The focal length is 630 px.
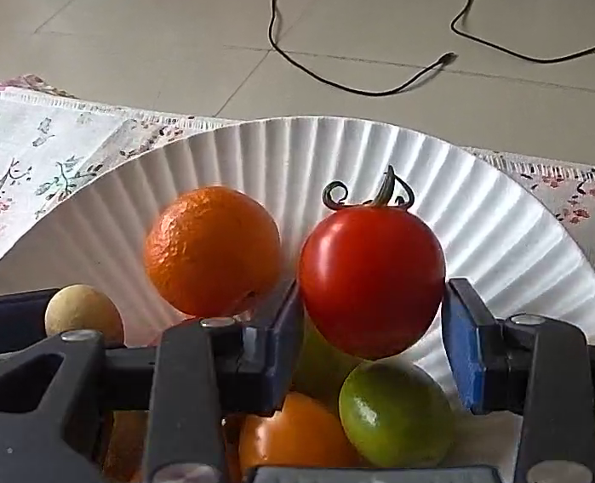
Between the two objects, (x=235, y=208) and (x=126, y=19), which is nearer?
(x=235, y=208)

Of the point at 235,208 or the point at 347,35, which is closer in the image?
the point at 235,208

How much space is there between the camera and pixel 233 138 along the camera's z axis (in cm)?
22.5

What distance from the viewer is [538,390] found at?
0.247 feet

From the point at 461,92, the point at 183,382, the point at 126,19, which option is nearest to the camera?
the point at 183,382

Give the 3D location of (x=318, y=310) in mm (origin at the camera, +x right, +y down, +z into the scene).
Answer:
(4, 15, 136)

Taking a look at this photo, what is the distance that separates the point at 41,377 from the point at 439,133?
69.0 centimetres

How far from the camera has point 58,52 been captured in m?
1.09

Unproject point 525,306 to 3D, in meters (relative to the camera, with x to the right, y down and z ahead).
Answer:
(0.060, 0.018, 0.160)

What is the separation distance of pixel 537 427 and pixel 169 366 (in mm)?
49

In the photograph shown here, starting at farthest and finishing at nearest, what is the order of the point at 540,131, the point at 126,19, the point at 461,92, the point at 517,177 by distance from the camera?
the point at 126,19 → the point at 461,92 → the point at 540,131 → the point at 517,177

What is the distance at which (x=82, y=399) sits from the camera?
0.257 ft

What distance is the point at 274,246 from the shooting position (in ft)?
0.62

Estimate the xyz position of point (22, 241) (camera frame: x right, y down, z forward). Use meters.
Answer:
(-0.101, 0.003, 0.217)

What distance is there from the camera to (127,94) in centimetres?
94.6

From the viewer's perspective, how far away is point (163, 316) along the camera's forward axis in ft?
0.70

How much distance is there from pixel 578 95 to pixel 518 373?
723 mm

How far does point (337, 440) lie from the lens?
0.507ft

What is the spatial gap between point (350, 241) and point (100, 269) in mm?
119

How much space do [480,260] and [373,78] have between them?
686 mm

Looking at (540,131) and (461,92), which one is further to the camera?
(461,92)

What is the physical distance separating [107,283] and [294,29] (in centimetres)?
80.3

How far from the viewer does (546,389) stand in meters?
0.08
